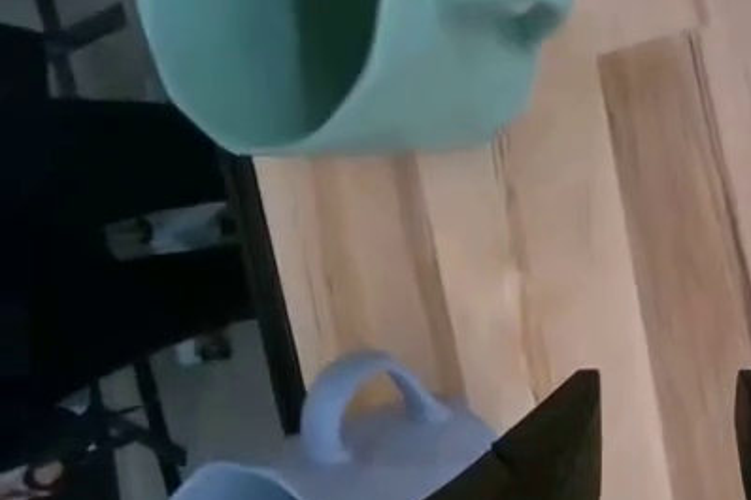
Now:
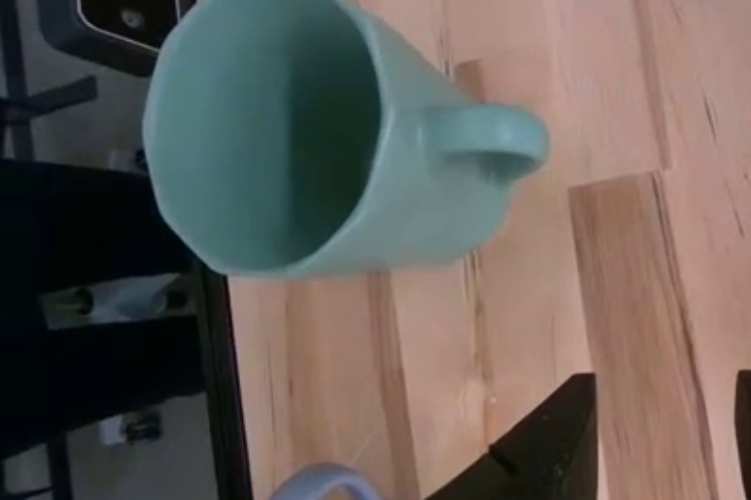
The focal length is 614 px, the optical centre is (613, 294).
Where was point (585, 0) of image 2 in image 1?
out of view
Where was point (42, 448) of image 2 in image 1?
[129, 369]
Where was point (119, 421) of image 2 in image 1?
[193, 344]
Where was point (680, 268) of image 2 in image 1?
[721, 136]
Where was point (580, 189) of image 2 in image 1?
[610, 55]
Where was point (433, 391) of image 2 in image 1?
[469, 283]
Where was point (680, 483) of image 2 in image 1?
[726, 365]
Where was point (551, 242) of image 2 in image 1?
[582, 117]
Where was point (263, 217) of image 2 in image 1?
[277, 100]
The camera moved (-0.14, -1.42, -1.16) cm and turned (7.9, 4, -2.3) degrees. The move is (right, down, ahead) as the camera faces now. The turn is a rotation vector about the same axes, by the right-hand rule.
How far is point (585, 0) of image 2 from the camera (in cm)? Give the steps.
Match in image 1: out of view, so can't triangulate
Estimated depth ≈ 24.8 cm
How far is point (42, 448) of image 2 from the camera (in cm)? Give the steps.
Match in image 1: (129, 369)
Lens distortion: too large to triangulate
Estimated depth ≈ 131.5 cm
